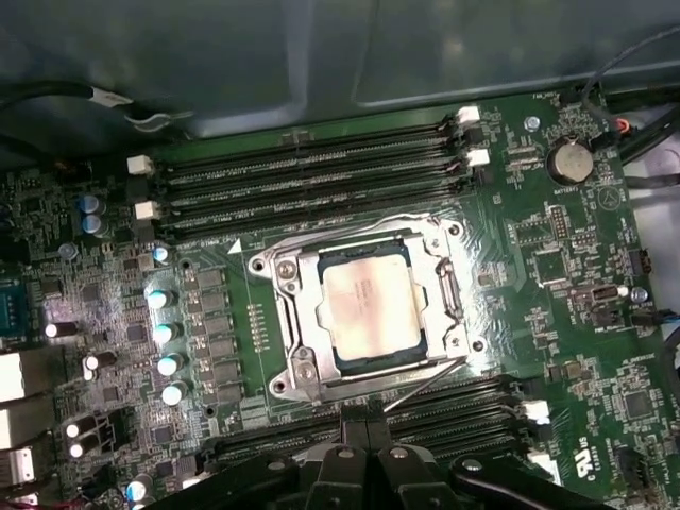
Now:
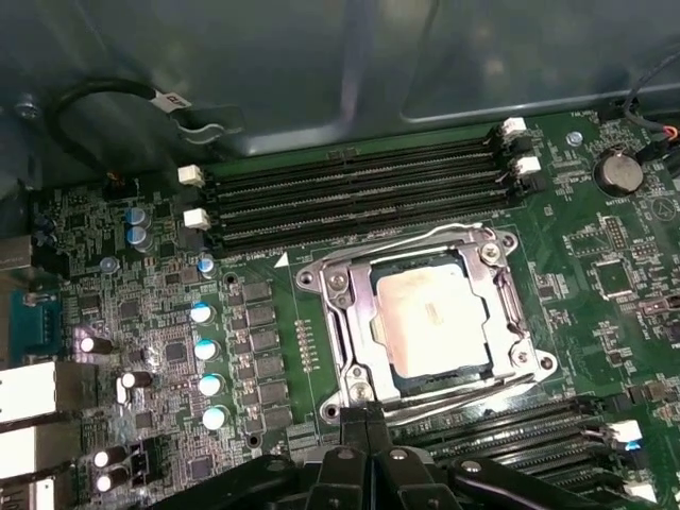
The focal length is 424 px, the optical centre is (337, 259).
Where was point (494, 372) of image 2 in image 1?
[428, 355]
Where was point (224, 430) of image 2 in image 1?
[183, 403]
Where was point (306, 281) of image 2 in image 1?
[258, 267]
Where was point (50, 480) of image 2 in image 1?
[27, 450]
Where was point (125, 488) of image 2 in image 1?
[97, 452]
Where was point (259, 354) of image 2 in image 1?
[214, 336]
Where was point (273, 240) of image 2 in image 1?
[226, 227]
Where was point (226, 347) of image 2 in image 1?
[184, 329]
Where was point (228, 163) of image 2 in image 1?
[182, 145]
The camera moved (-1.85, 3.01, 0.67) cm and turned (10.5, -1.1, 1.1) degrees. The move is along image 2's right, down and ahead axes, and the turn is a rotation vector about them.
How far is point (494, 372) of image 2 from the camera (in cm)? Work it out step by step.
Match in image 1: (428, 355)
Lens distortion: small
Corrected for the turn = (428, 355) rotated by (-10.5, 1.1, -1.1) degrees = (445, 440)
Disparity in y = 440 − 372 = 68 px
Pixels from centre = 440 − 259 = 181 px
Depth = (focal length × move down − pixels from centre × move ahead) / disparity = (424 × 3.01 − 181 × 0.67) / 68 = (1276.24 − 121.27) / 68 = 1154.97 / 68 = 17.0 cm
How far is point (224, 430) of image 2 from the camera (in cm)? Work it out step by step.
Match in image 1: (183, 403)
Lens distortion: small
Corrected for the turn = (183, 403) rotated by (-10.5, 1.1, -1.1) degrees = (183, 498)
Disparity in y = 498 − 430 = 68 px
Pixels from centre = 498 − 259 = 239 px
Depth = (focal length × move down − pixels from centre × move ahead) / disparity = (424 × 3.01 − 239 × 0.67) / 68 = (1276.24 − 160.13) / 68 = 1116.11 / 68 = 16.4 cm
